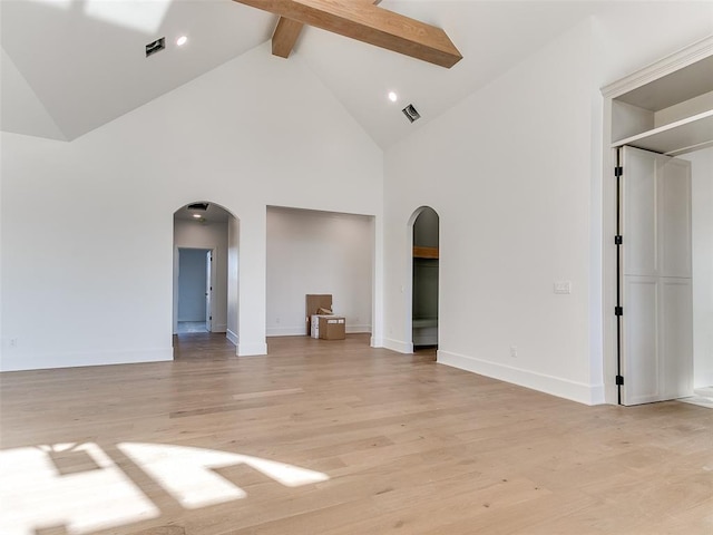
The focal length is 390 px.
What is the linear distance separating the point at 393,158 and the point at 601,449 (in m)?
5.41

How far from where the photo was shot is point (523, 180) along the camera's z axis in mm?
4398

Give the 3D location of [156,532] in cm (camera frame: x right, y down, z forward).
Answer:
(-88, 116, 170)

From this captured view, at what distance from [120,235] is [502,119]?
5.27 metres

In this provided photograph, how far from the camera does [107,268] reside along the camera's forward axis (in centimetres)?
531

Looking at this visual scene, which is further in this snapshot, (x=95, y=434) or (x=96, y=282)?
(x=96, y=282)

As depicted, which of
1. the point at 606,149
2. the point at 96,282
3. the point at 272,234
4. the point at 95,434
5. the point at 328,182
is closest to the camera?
the point at 95,434

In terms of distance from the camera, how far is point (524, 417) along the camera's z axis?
10.7ft

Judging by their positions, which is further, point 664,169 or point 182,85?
point 182,85

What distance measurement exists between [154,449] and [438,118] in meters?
5.37

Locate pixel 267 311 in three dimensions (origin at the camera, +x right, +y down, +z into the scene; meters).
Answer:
(-1.96, 0.97, 8.55)

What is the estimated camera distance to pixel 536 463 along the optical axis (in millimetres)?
2402

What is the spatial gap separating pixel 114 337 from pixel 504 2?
621 cm

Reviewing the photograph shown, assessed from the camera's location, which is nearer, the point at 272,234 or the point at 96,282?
the point at 96,282

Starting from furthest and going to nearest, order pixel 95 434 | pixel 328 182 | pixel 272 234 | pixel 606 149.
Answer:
1. pixel 272 234
2. pixel 328 182
3. pixel 606 149
4. pixel 95 434

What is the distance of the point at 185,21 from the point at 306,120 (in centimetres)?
244

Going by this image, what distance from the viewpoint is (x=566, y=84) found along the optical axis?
155 inches

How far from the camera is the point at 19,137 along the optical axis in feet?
16.1

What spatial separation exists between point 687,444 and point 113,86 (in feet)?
21.9

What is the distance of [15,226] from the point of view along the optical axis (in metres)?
4.88

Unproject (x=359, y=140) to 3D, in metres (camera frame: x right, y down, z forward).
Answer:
(0.05, -2.30, 7.04)

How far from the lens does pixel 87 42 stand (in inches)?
156

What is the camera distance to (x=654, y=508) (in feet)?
6.32
